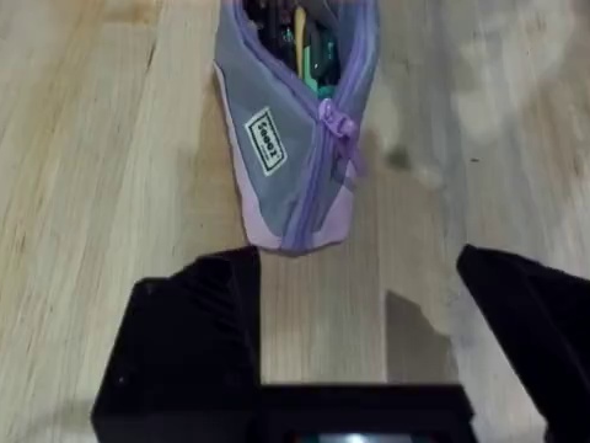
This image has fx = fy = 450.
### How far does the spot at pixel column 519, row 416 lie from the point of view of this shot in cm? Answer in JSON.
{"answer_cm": 28.4}

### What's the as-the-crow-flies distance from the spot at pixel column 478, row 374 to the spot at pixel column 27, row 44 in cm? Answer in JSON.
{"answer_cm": 41.0}

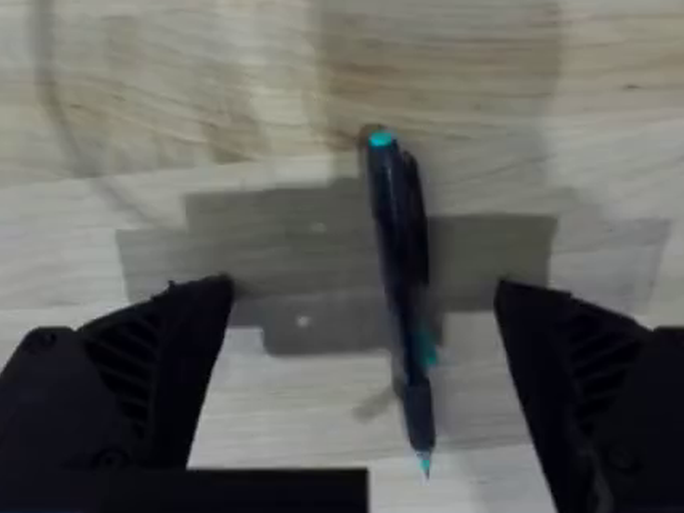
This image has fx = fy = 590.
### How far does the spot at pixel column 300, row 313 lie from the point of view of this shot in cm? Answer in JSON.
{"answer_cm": 21.5}

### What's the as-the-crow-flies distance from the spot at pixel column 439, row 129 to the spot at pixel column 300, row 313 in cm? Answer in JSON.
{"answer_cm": 8.3}

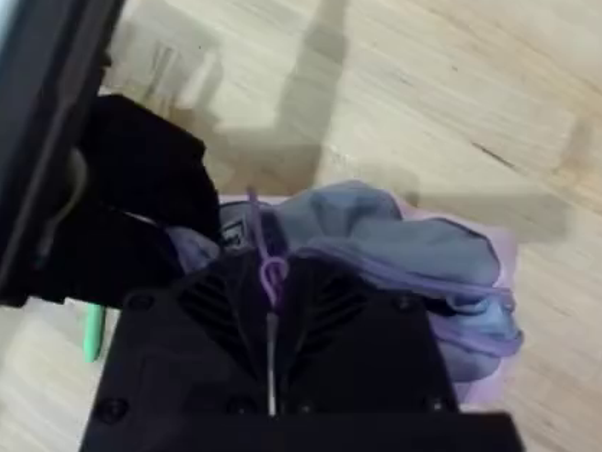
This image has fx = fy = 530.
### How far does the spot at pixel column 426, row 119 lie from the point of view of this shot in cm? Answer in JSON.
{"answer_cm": 33.7}

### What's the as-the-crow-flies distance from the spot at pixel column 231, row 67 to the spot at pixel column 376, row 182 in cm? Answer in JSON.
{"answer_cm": 12.1}

